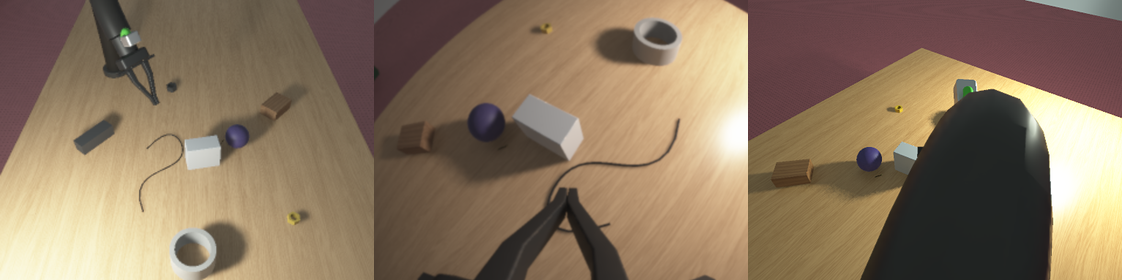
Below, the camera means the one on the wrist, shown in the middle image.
Compared with the jaws, the nut at (546, 27) is off to the left.
Compared with the jaws, the ball at (486, 122) is off to the left.
Compared with the jaws, the roll of tape at (657, 31) is off to the right.
